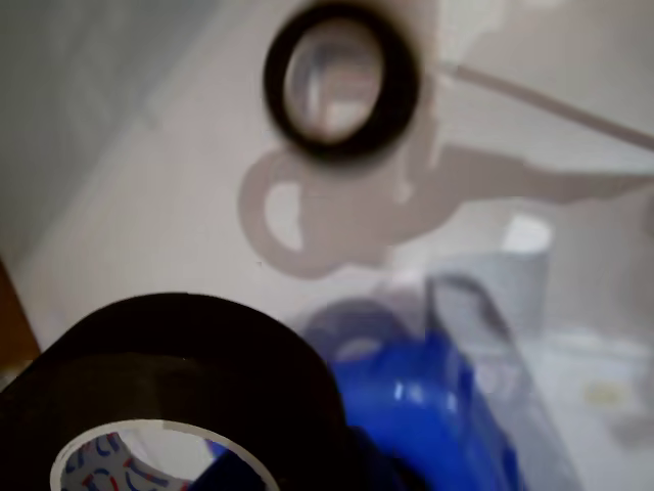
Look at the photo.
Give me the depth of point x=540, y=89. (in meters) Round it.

0.13 m

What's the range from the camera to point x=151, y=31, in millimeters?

206 mm

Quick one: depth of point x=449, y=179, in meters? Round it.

0.16 m

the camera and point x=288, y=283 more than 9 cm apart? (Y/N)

Y

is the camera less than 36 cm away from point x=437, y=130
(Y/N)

Y

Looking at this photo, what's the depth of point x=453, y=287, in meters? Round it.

0.17 m

